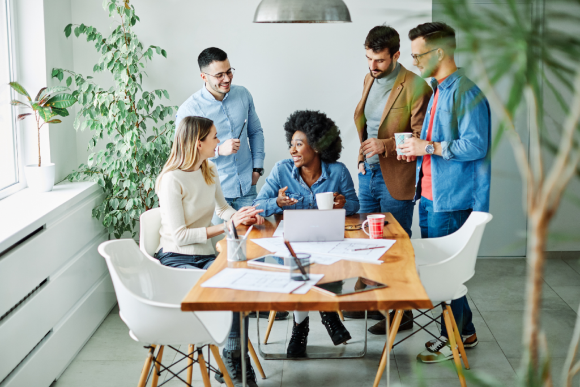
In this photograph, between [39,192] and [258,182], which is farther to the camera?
[258,182]

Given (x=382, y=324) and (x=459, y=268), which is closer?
(x=459, y=268)

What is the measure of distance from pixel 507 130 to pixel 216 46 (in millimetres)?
3753

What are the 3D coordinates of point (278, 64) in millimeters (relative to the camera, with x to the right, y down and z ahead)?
(-87, -1015, 4168)

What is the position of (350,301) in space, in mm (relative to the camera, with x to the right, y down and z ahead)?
(196, 348, 1698)

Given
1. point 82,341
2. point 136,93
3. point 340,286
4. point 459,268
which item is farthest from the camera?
point 136,93

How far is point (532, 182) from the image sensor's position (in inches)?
24.7

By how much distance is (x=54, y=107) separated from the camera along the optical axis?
10.7ft

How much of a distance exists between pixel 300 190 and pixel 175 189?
73 centimetres

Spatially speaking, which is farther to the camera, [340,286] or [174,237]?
[174,237]

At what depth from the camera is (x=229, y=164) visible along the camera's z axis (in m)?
3.58

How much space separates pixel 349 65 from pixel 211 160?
4.53 feet

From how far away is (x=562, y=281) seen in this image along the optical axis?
414 centimetres

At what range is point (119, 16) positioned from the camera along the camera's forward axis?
3885mm

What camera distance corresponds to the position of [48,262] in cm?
279

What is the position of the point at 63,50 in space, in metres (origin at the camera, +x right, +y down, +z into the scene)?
(-1.61, -1.02, 3.75)

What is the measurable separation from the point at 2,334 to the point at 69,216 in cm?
97

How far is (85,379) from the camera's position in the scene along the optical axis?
9.15 ft

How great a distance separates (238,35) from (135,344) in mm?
2390

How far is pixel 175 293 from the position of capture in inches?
96.3

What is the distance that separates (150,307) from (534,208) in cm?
163

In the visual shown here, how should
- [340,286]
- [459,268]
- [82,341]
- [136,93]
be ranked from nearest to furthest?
[340,286], [459,268], [82,341], [136,93]

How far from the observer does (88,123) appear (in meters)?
3.41
